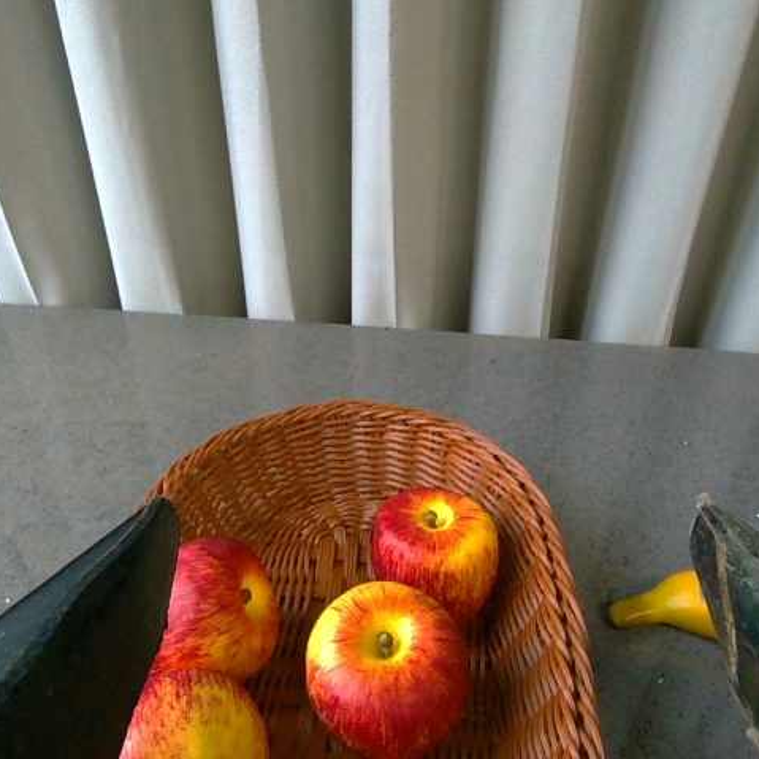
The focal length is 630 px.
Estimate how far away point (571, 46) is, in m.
0.517
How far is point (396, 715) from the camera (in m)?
0.253
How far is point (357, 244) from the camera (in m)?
0.637
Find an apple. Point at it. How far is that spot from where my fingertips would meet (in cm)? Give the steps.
Where the fingertips would meet: pixel (425, 520), depth ~ 10.2 cm
Apple: pixel (389, 678), depth ~ 25.9 cm
Ahead = object depth - fingertip depth = 25.9 - 10.2 = 15.7 cm
Right of the fingertips ~ -0.1 cm
Down from the fingertips ~ 9.9 cm
Total distance = sqrt(ahead**2 + right**2 + down**2) = sqrt(15.7**2 + (-0.1)**2 + 9.9**2) = 18.6 cm
